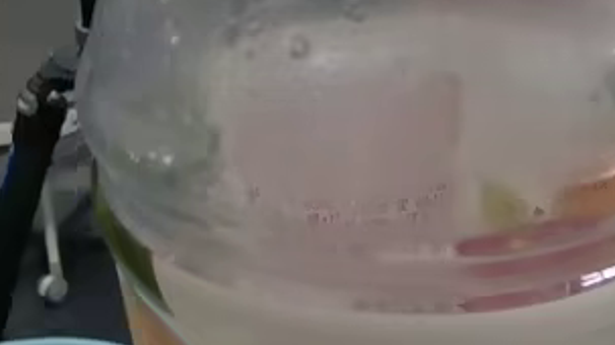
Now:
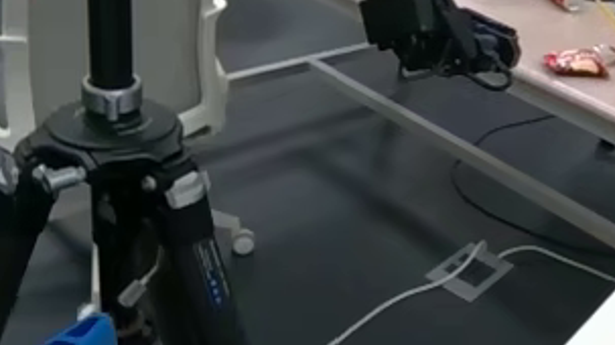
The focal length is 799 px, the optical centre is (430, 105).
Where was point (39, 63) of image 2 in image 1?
out of view
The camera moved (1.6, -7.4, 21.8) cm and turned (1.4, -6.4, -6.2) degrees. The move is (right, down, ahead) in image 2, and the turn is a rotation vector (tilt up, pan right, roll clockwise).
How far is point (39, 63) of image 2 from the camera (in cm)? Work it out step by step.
Same point in image 1: out of view, so can't triangulate
Depth by eye ≈ 157.0 cm
